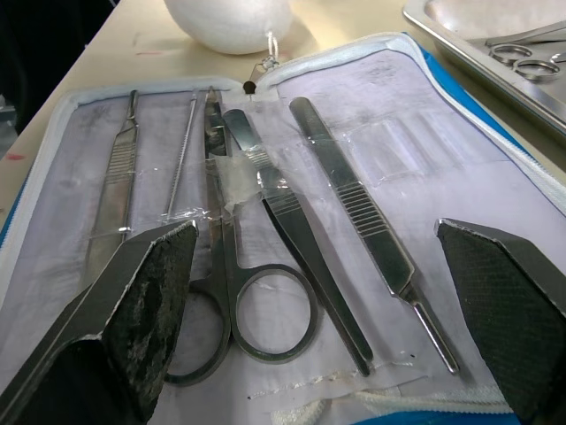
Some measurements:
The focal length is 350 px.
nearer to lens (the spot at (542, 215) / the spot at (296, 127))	the spot at (542, 215)
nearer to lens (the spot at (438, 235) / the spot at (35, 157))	the spot at (438, 235)
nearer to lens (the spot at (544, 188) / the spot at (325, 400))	the spot at (325, 400)
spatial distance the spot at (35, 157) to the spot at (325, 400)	14.8 centimeters
